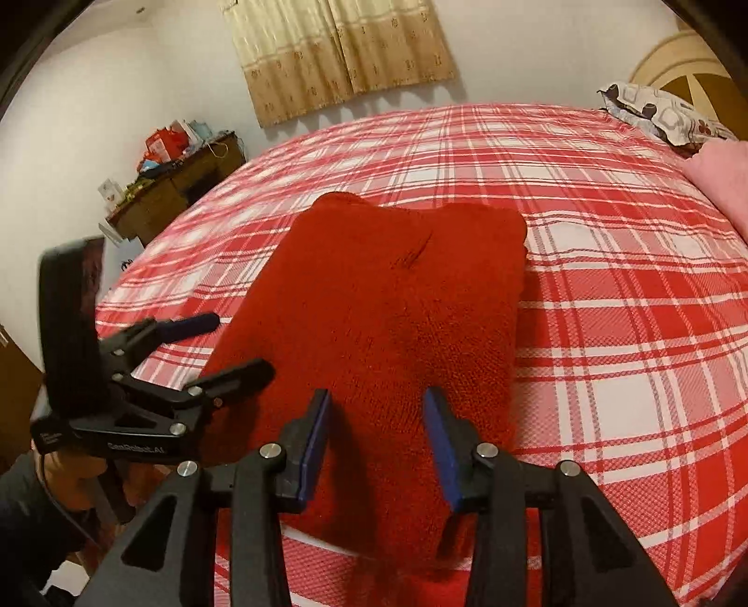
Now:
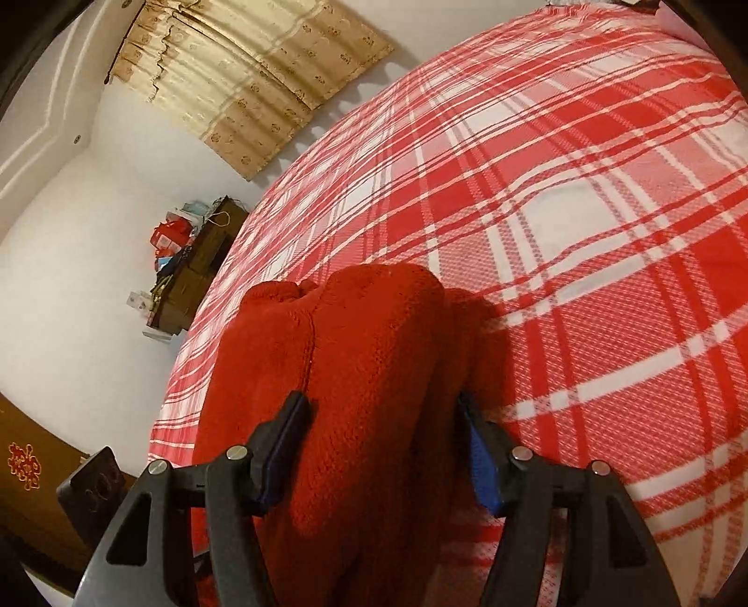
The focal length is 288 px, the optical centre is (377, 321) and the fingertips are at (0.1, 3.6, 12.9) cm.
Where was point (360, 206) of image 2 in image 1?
[425, 182]
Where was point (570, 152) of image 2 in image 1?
[582, 212]
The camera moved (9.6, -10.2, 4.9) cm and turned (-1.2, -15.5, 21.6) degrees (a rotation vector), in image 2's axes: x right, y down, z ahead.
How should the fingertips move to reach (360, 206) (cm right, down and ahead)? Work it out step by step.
Same point in image 1: (425, 182)
Lens distortion: small
Corrected for the turn = (425, 182) rotated by (1.2, 15.5, -21.6) degrees = (448, 142)
Parallax in x = 448 - 360 = 88 px
Pixels from centre = 448 - 377 = 71 px
Depth = (focal length × move right - pixels from centre × move ahead) / parallax = (288 × 9.6 - 71 × 4.9) / 88 = (2764.8 - 347.9) / 88 = 2416.9 / 88 = 27.5 cm
Right of the camera ≈ -1.7 cm
Down from the camera ≈ -11.7 cm
From the fingertips = (right, down, depth) - fingertips = (-1.7, -11.7, 27.5) - (0.1, 3.6, 12.9) = (-1.8, -15.3, 14.6) cm
Between the fingers? no
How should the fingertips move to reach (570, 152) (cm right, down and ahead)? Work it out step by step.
Same point in image 1: (582, 212)
Lens distortion: too large to triangulate
Depth ≈ 12.3 cm
Right of the camera ≈ 11.8 cm
Down from the camera ≈ -10.3 cm
From the fingertips = (right, down, depth) - fingertips = (11.8, -10.3, 12.3) - (0.1, 3.6, 12.9) = (11.7, -13.9, -0.6) cm
Between the fingers? no
